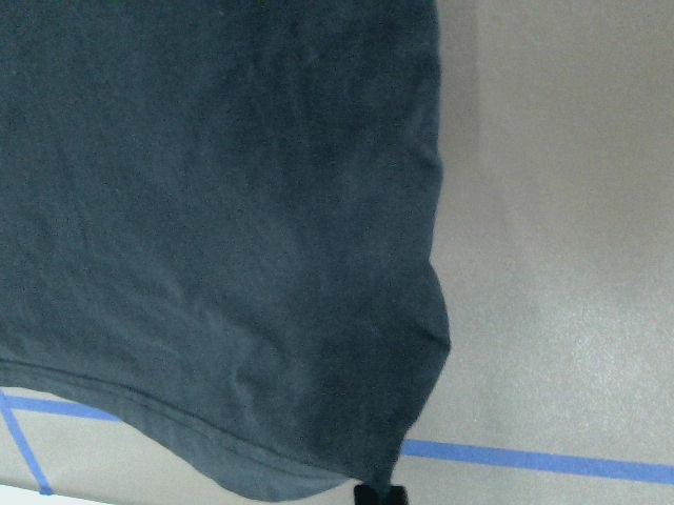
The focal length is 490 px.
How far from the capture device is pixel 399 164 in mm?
173

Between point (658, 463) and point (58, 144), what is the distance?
0.921ft

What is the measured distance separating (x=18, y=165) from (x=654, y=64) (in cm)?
24.4

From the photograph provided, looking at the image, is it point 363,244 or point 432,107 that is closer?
point 432,107

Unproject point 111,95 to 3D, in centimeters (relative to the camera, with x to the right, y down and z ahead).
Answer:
(-8.8, -6.0, 18.8)

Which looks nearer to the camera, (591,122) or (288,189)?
(591,122)

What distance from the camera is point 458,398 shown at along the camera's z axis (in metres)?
0.21

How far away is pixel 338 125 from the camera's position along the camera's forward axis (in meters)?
0.17

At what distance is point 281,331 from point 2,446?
23.3 centimetres

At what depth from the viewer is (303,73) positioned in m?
0.17

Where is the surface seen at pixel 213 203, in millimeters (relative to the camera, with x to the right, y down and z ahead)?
(-50, -19, 195)

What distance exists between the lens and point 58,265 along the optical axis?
0.744 ft

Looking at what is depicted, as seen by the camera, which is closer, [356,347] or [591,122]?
[591,122]

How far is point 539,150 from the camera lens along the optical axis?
0.527ft

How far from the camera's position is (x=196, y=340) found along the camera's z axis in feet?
0.76

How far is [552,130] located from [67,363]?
246mm

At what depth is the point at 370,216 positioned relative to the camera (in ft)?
0.60

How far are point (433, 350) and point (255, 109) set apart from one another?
0.12 m

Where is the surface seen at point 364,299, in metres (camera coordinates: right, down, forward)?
(0.011, 0.020, 0.202)

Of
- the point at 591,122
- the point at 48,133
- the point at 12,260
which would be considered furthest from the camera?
the point at 12,260

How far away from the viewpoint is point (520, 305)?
0.18 m

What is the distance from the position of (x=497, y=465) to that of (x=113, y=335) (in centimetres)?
19.2

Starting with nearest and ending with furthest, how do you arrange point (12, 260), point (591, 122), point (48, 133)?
point (591, 122)
point (48, 133)
point (12, 260)
